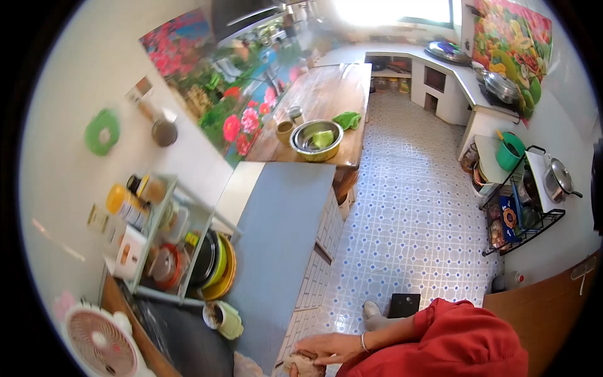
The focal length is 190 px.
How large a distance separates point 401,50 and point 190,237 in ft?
9.04

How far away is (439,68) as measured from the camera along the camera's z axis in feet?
4.87

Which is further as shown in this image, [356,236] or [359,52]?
[359,52]

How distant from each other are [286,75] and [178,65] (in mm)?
1097

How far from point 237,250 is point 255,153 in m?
0.64

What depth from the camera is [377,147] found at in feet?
6.28

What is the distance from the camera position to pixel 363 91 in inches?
52.04

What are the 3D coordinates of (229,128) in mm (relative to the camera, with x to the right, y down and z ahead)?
(-491, -343, 1005)

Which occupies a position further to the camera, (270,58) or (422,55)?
(422,55)

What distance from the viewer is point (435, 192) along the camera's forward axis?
4.862ft

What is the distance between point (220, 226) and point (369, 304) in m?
1.11

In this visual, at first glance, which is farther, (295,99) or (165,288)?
(295,99)

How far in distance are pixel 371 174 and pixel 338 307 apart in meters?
1.19

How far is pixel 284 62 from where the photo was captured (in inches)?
56.26

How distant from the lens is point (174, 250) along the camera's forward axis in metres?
0.58

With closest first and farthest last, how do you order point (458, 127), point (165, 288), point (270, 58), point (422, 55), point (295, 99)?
point (165, 288)
point (270, 58)
point (295, 99)
point (422, 55)
point (458, 127)

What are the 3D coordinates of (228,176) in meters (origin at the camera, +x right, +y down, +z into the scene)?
(-0.504, -0.065, 1.063)

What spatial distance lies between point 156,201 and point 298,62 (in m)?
1.73

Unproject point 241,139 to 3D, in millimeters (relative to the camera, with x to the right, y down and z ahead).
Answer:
(-456, -301, 1128)

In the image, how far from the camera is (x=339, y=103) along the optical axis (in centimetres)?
130.1

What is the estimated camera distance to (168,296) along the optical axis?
46.7cm

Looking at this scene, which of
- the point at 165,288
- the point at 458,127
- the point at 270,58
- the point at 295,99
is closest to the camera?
the point at 165,288

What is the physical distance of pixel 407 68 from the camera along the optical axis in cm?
218.2
